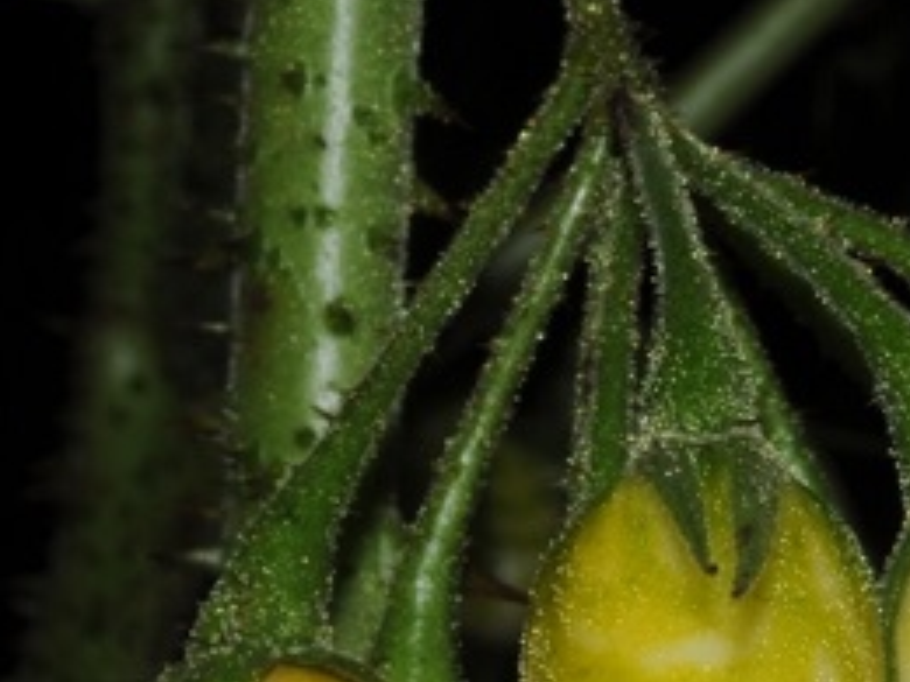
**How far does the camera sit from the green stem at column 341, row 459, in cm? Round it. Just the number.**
20

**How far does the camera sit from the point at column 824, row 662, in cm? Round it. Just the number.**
18

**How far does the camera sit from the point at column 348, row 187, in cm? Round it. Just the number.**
21

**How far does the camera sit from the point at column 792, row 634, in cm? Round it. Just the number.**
18

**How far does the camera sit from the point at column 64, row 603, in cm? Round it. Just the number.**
27

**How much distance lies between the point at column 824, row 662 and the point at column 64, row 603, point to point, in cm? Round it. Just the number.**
9

